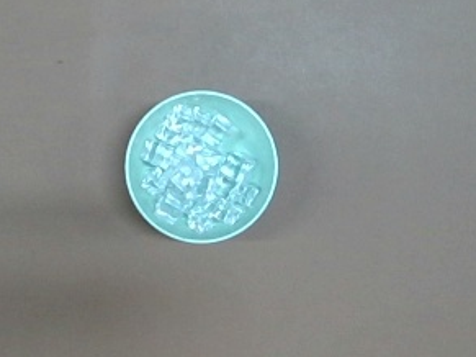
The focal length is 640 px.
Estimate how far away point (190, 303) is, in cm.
62.8
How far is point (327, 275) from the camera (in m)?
0.622
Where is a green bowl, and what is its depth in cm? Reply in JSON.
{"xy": [211, 187], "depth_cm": 58.7}
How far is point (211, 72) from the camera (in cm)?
59.5
